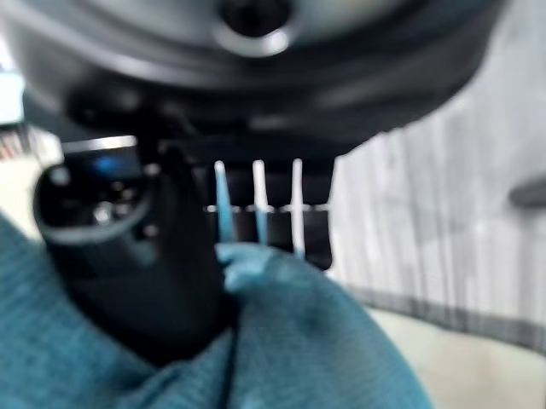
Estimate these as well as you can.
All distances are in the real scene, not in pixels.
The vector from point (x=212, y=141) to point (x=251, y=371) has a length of 59 mm.
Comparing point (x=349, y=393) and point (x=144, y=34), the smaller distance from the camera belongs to point (x=144, y=34).
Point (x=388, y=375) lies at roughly 70 mm from the camera.
